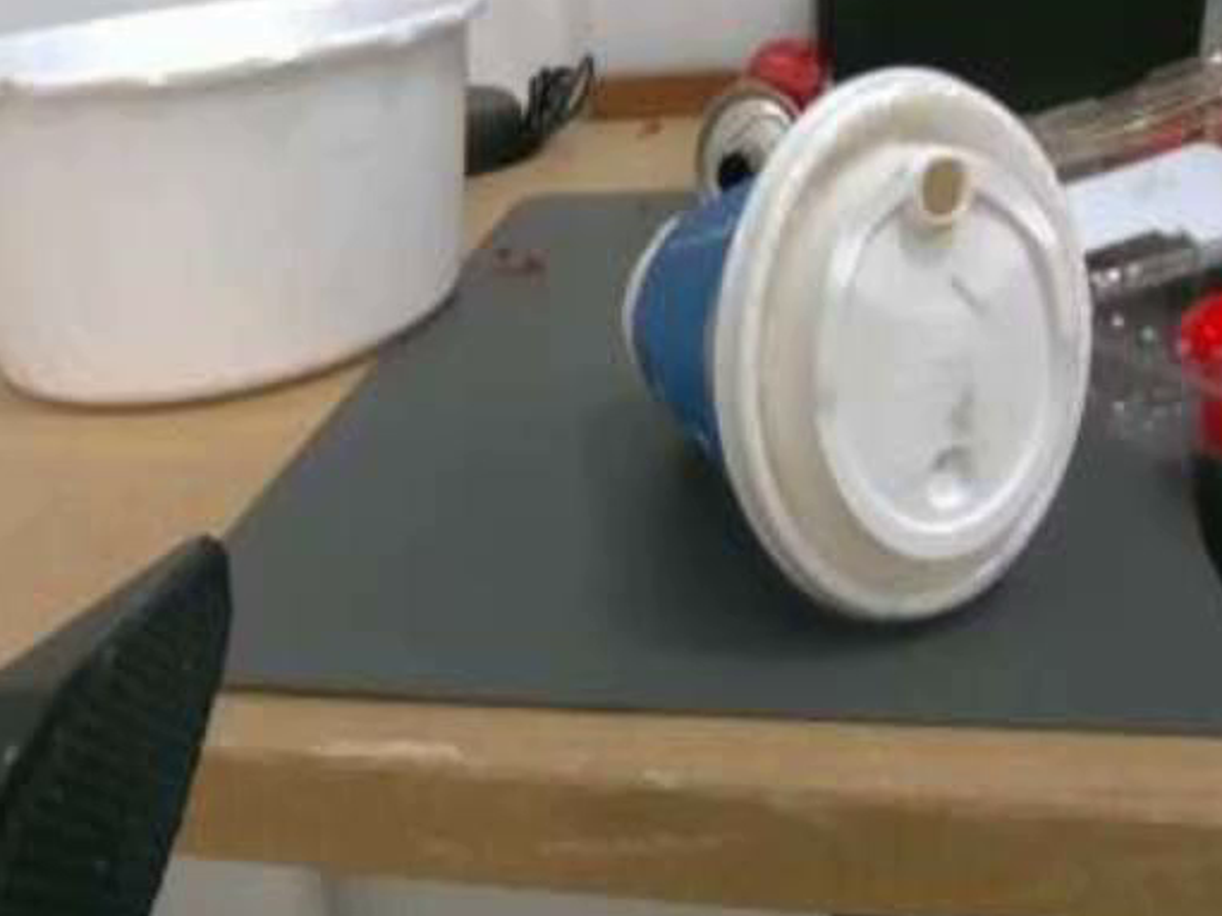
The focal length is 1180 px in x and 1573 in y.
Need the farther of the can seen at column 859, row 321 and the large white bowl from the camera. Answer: The large white bowl
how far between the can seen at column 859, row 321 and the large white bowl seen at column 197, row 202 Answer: 0.238 meters
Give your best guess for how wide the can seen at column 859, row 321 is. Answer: 0.087 meters
